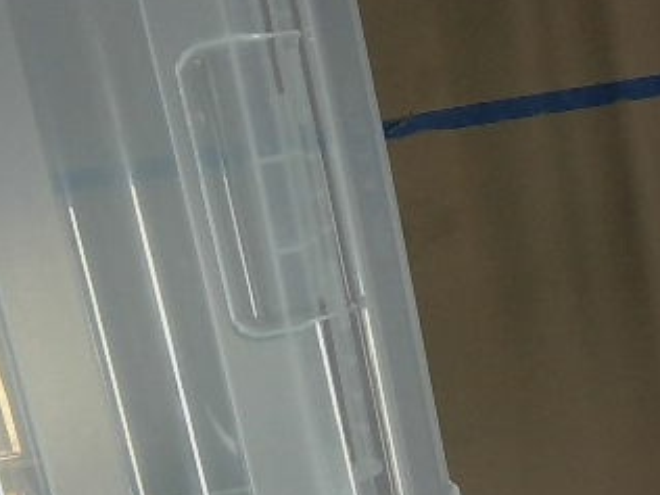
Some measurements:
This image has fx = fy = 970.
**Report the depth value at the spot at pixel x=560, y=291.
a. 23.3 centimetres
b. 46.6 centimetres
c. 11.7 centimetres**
b

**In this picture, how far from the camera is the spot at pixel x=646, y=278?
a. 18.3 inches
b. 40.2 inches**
a

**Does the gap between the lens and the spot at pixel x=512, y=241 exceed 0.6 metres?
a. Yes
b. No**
b

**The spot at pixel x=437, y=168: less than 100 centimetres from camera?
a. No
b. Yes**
b

